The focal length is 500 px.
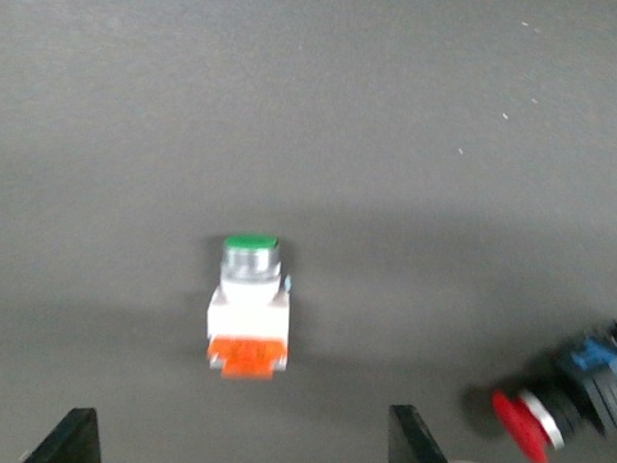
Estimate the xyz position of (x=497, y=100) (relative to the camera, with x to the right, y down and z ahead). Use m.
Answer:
(0.087, -0.060, 0.238)

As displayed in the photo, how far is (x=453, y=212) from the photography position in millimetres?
248

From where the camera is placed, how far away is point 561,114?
0.790 ft

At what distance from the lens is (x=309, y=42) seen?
0.23m

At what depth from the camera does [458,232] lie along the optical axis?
0.820ft

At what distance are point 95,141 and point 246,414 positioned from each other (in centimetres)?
16.2

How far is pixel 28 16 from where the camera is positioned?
0.22m

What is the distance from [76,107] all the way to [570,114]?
231mm

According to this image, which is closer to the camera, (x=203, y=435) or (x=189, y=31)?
(x=189, y=31)

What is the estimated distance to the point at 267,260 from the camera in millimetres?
222

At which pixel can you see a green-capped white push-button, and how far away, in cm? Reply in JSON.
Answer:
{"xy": [249, 308], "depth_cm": 22.2}

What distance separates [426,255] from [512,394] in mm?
93

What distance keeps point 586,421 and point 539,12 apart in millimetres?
194

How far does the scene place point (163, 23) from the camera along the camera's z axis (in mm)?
222

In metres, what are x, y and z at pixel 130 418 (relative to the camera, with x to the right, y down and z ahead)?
(-0.098, 0.103, 0.263)

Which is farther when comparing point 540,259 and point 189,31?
point 540,259

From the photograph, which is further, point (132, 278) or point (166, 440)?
point (166, 440)

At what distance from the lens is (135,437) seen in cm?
26.6
